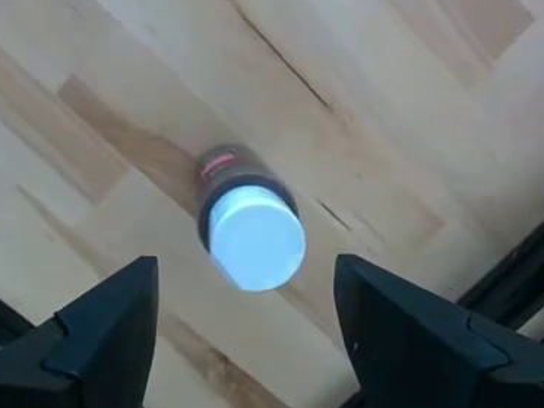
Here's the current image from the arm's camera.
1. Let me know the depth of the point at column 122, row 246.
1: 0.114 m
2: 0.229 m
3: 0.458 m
2: 0.229 m
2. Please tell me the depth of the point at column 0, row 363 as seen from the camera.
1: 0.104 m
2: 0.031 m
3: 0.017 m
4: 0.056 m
4: 0.056 m
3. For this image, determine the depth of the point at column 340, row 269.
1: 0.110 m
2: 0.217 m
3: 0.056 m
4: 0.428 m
1: 0.110 m
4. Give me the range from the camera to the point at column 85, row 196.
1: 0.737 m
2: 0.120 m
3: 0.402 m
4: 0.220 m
4: 0.220 m
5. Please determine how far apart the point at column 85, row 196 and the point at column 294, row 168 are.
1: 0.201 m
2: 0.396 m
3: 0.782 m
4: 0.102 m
4: 0.102 m
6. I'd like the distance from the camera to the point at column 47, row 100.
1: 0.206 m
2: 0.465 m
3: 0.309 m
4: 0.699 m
1: 0.206 m
